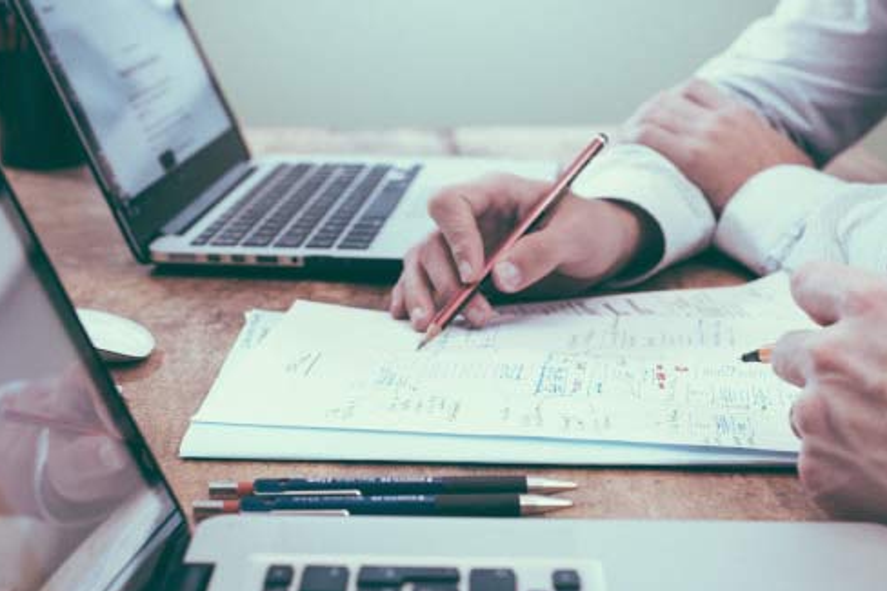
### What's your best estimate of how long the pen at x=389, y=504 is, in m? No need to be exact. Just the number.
0.14

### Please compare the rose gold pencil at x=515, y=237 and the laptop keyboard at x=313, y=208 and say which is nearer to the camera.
rose gold pencil

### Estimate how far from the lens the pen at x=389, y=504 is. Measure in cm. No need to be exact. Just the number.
46

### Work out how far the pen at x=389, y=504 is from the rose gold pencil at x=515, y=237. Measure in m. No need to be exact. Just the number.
0.21

